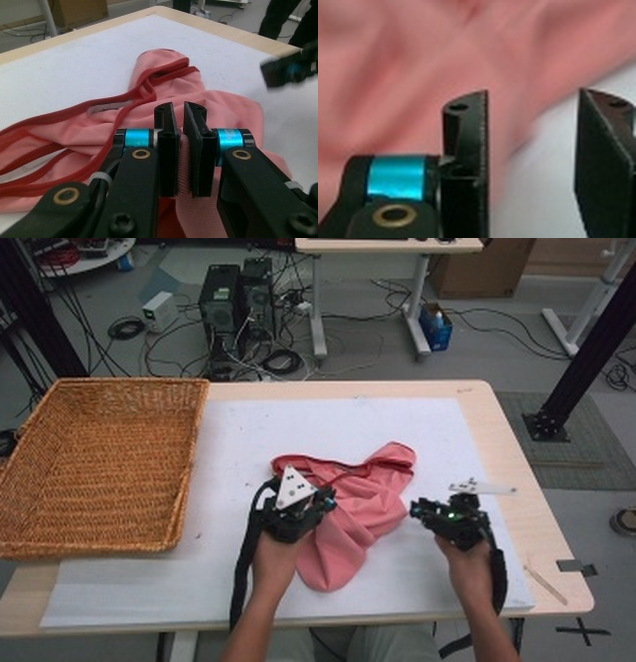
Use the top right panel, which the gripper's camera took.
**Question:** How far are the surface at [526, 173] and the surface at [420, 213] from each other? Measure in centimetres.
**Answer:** About 9.3 centimetres, straight-line.

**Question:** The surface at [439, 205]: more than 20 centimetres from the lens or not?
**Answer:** no

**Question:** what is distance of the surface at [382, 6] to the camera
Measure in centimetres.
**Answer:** Roughly 20.2 centimetres.

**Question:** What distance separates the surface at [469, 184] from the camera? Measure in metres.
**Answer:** About 0.077 metres from the camera.

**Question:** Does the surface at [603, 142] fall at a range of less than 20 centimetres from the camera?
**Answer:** yes

